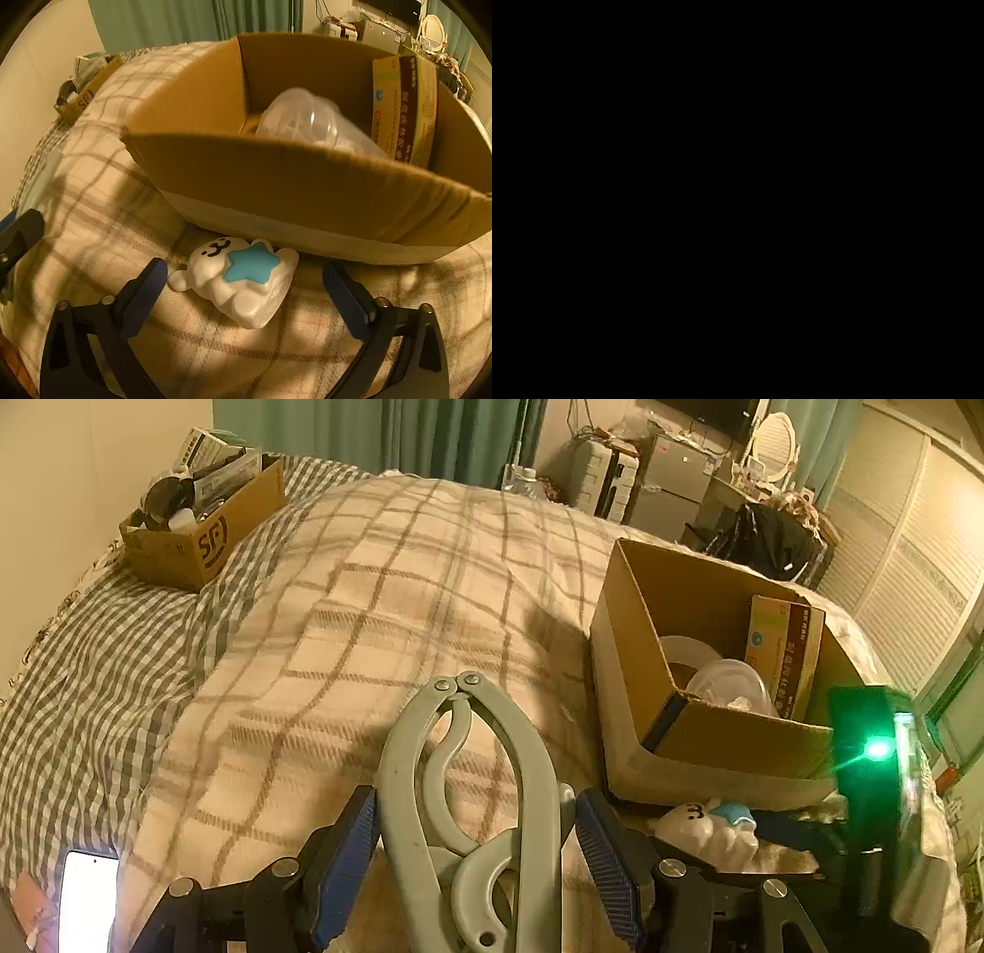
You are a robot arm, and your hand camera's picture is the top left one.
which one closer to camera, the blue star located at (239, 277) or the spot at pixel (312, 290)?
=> the blue star located at (239, 277)
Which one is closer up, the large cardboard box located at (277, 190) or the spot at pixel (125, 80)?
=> the large cardboard box located at (277, 190)
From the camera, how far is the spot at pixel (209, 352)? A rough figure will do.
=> 3 inches
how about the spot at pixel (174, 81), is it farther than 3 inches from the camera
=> yep
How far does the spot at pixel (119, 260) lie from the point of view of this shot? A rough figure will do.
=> 4 inches
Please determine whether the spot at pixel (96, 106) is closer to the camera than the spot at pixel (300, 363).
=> nope
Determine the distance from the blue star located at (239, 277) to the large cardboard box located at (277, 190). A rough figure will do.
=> 2 inches
